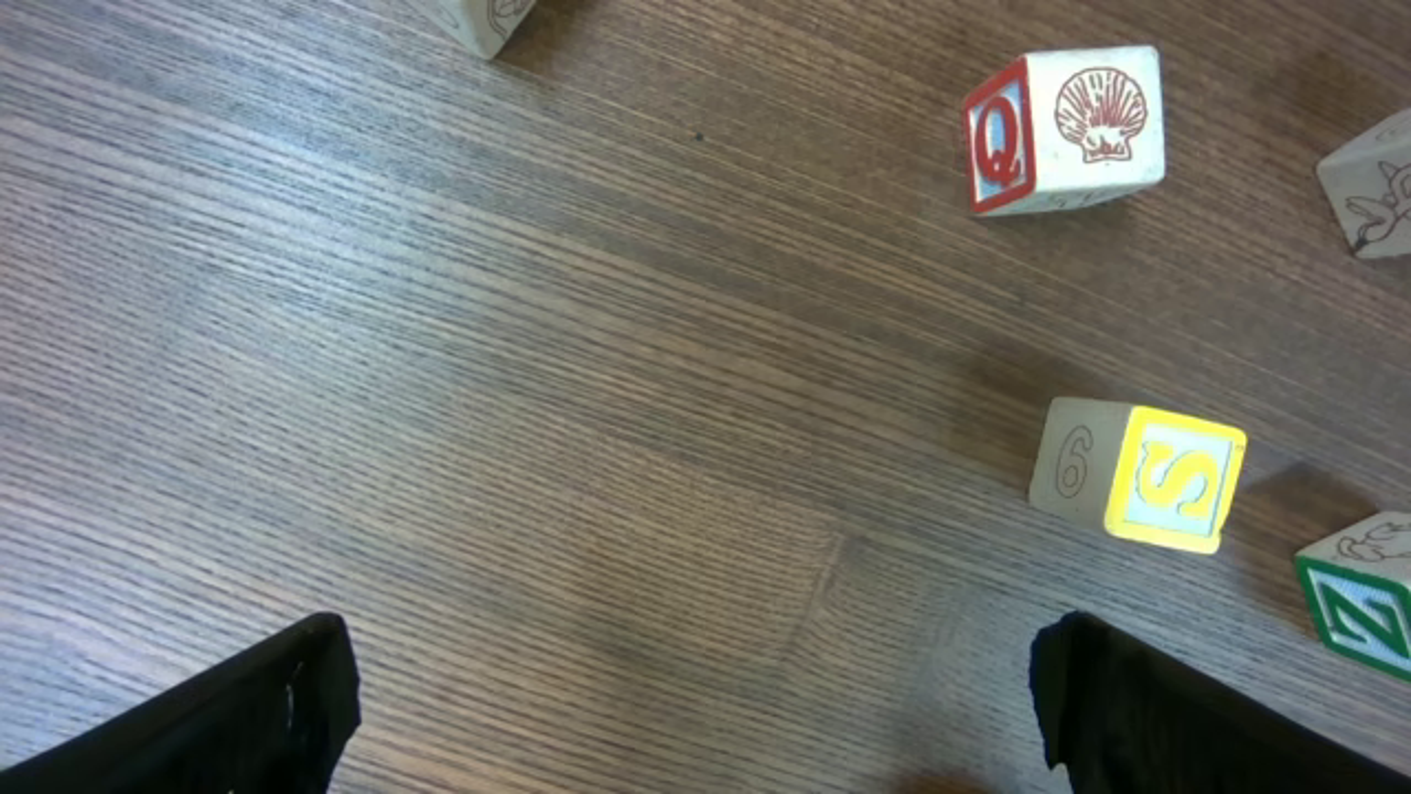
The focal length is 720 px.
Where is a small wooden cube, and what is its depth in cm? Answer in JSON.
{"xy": [1138, 464], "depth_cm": 15.7}
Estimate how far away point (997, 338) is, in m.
0.18
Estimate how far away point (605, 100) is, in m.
0.17
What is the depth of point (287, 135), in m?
0.17
